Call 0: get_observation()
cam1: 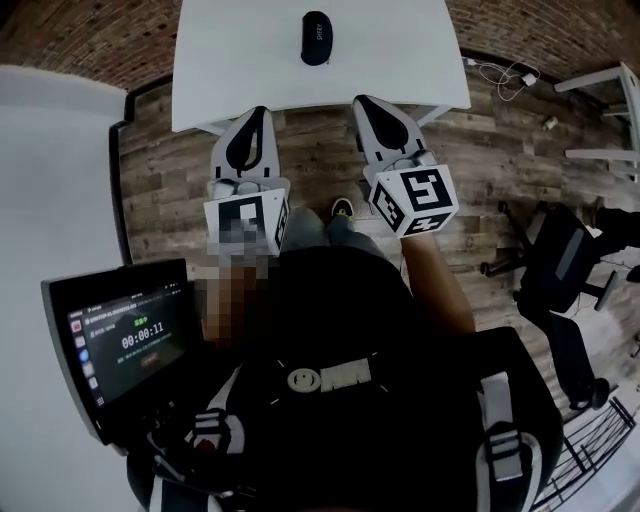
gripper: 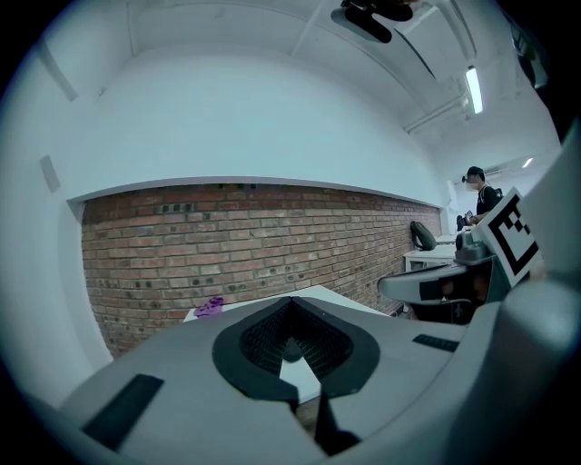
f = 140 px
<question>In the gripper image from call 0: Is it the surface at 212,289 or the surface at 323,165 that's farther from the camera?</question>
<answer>the surface at 323,165</answer>
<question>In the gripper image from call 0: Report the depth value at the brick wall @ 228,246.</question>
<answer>72.3 cm</answer>
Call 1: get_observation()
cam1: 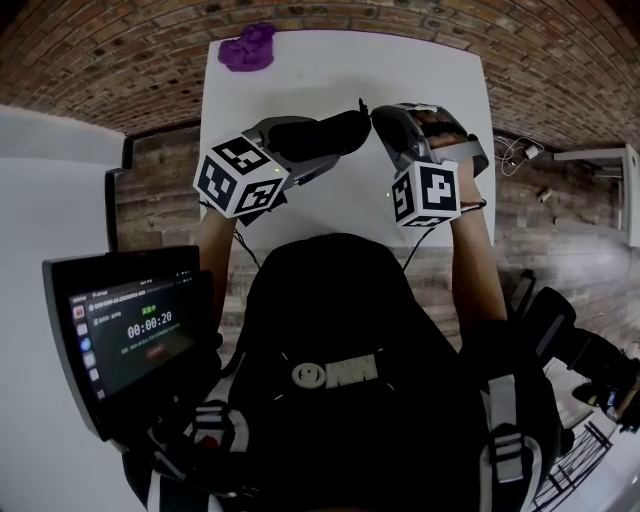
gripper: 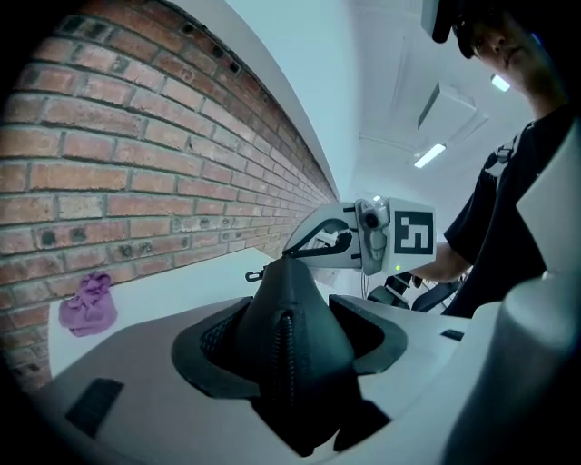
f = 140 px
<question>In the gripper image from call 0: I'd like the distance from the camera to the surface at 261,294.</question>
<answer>76.4 cm</answer>
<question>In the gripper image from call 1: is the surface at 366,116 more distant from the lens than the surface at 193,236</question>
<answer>yes</answer>
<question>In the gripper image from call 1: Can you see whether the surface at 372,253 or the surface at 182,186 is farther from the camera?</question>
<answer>the surface at 182,186</answer>
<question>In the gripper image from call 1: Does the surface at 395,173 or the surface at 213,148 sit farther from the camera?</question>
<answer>the surface at 395,173</answer>
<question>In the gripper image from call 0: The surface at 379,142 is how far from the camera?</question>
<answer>121.2 cm</answer>
